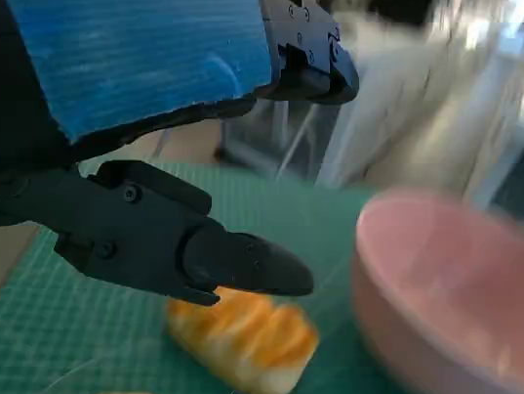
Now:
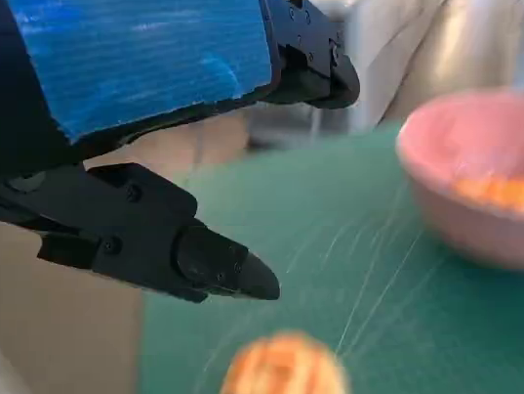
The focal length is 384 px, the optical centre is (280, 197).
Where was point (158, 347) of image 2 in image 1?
[12, 344]
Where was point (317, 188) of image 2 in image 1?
[269, 229]
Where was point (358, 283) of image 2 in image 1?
hidden
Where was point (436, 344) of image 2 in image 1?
out of view
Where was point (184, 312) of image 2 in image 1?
[65, 312]
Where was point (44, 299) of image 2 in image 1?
out of view
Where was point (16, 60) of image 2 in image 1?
on the gripper
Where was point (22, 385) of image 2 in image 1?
out of view
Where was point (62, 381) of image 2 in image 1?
out of view
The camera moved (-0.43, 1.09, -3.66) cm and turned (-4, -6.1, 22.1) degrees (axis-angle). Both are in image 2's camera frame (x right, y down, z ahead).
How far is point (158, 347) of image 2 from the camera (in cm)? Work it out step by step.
In image 1: (12, 344)
Lens distortion: small
Without the rotation = (12, 344) rotated by (4, 6.1, -22.1) degrees = (137, 382)
Parallax in y = 382 - 347 = 35 px
Pixels from centre = 382 - 197 = 185 px
Depth = (focal length * move down - pixels from centre * move ahead) / parallax = (384 * 1.09 - 185 * (-3.66)) / 35 = (418.56 - (-677.1)) / 35 = 1095.66 / 35 = 31.3 cm
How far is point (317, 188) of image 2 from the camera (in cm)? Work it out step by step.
In image 1: (269, 229)
Lens distortion: small
Without the rotation = (269, 229) rotated by (4, 6.1, -22.1) degrees = (317, 197)
Parallax in y = 197 - 188 = 9 px, too small to triangulate
Depth by eye ≈ 45.3 cm
